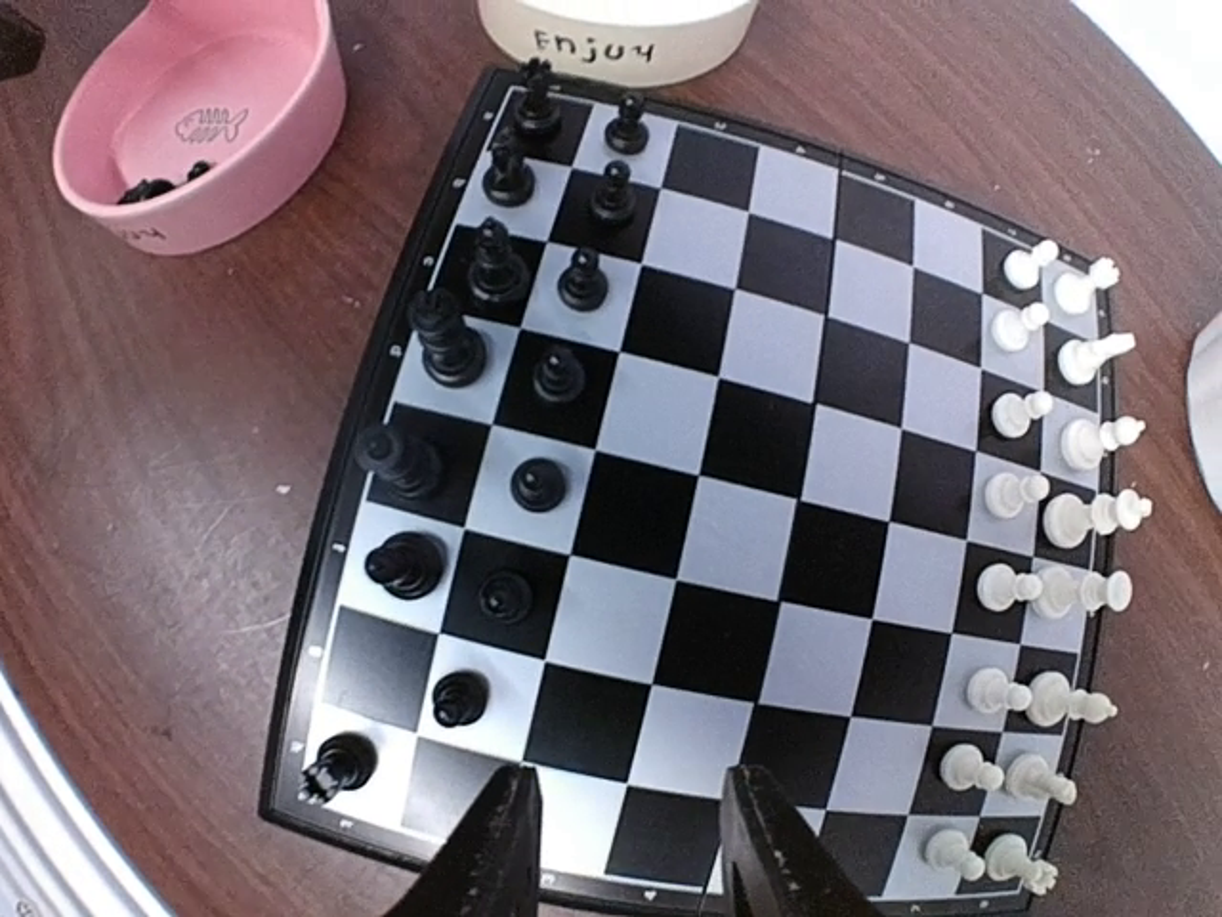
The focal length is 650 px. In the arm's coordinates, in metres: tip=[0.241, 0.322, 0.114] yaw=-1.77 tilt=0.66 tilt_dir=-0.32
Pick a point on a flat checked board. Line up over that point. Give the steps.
Flat checked board: pixel (764, 497)
Going straight down, the gripper lands at: (604, 716)
Offset right in the picture ≈ 0.050 m
Offset up in the picture ≈ 0.063 m
Picture right, in the arm's axes = (cos(yaw), sin(yaw)) = (cos(-1.77), sin(-1.77)) = (-0.198, -0.980)
Picture up, in the arm's axes = (-sin(yaw), cos(yaw)) = (0.980, -0.198)
Move = offset right * picture right + offset up * picture up = 0.050 * (-0.198, -0.980) + 0.063 * (0.980, -0.198) = (0.052, -0.061) m
New position = tip + move = (0.241, 0.322) + (0.052, -0.061) = (0.293, 0.261) m
Distance to move = sqrt(0.052^2 + (-0.061)^2) = 0.080 m
Already lined up (within 0.02 m)? 0.080 >= 0.02, so no
